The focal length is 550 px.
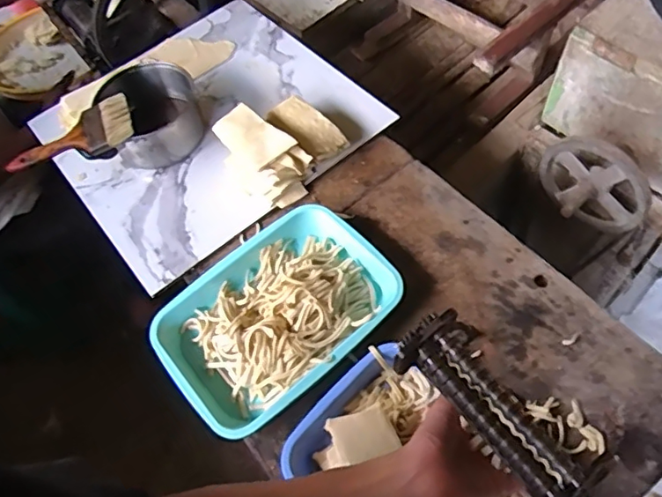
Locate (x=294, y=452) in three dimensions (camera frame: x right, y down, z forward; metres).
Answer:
(-0.043, 0.239, 0.649)

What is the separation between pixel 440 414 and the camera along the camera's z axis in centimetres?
48.3

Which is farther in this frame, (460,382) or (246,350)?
(246,350)

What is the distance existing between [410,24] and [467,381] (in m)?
1.330

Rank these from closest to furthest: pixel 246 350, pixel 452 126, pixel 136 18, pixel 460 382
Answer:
pixel 460 382 < pixel 246 350 < pixel 136 18 < pixel 452 126

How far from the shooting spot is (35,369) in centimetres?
172.9

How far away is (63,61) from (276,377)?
115.7cm

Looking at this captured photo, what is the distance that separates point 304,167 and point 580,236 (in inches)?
26.63

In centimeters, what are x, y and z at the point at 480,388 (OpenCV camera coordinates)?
(12.4, 11.6, 45.9)

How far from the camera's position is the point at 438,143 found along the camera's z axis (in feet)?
4.474

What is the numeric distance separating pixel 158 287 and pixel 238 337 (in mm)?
173

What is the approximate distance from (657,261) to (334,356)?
48.71 inches

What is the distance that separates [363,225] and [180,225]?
284mm

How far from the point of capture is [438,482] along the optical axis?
1.434 feet

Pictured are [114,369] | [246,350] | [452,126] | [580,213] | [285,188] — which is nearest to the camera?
[246,350]

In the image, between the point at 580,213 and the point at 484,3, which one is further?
the point at 484,3

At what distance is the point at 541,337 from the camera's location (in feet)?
2.363

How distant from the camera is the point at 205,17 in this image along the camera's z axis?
44.46 inches

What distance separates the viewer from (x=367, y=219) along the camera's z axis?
33.14 inches

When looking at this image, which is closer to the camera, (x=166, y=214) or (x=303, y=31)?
(x=166, y=214)

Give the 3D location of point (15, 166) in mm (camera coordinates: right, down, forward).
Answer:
(-478, -125, 840)

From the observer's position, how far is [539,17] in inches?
48.08

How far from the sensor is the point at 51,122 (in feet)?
3.302
